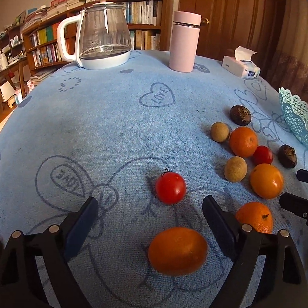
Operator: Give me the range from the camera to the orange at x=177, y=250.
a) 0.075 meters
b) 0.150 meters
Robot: a
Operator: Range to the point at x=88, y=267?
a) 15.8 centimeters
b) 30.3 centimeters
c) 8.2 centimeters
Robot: c
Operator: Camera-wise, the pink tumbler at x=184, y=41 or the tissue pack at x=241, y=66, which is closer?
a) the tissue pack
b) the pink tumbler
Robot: b
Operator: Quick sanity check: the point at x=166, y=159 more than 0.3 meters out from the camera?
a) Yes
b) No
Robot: b
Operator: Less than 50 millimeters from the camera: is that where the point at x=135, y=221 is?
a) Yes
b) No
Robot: b
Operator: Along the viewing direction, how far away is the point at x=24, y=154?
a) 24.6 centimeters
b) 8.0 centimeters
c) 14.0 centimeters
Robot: c
